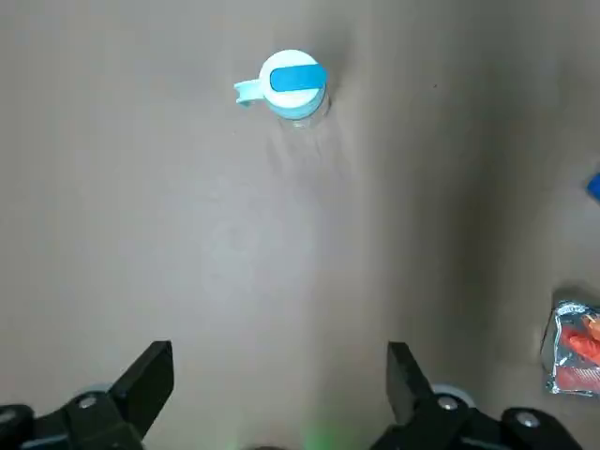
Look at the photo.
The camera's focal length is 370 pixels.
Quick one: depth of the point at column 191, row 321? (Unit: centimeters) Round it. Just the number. 63
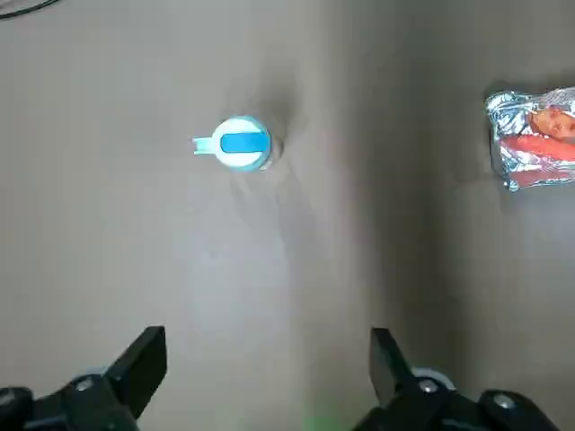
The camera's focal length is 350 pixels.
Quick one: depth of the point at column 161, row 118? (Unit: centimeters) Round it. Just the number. 58
